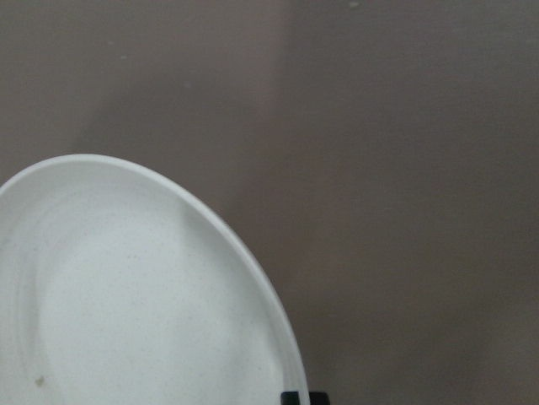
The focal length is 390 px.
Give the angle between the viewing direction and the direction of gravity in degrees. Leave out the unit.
19
